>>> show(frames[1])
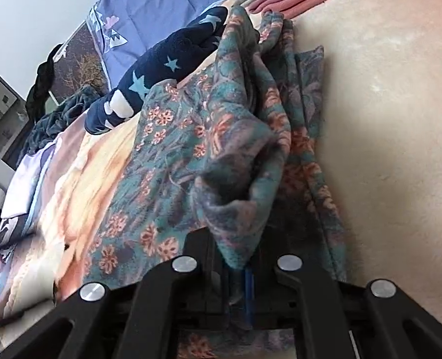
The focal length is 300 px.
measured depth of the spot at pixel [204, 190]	9.4 centimetres.
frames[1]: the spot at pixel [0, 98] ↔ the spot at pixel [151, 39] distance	346.6 centimetres.
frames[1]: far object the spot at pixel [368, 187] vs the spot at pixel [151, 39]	The spot at pixel [151, 39].
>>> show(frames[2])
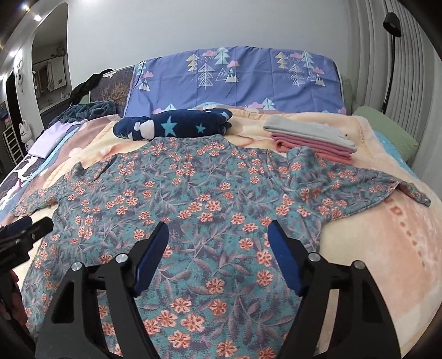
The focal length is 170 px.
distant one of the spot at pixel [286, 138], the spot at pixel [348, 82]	The spot at pixel [348, 82].
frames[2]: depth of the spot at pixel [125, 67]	92.5 centimetres.
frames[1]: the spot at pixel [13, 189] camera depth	98.2 centimetres.
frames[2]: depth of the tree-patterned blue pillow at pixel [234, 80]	90.4 centimetres.
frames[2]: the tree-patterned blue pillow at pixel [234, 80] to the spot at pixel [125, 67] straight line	84.2 centimetres.
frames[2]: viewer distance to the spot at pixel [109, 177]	30.3 centimetres.
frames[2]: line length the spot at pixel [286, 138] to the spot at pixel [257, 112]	42.3 centimetres.
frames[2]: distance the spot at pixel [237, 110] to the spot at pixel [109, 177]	51.5 centimetres.
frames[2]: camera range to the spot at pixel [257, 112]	69.5 centimetres.
